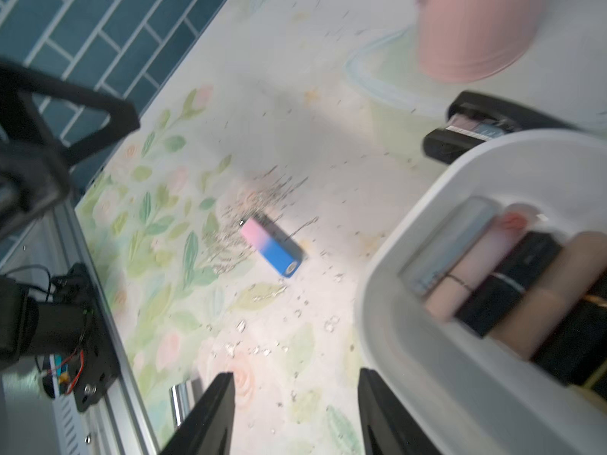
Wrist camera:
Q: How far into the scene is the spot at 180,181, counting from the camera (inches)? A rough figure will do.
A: 14 in
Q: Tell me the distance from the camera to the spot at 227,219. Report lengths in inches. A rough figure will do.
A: 12 in
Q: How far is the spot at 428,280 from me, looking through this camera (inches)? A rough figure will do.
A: 7 in
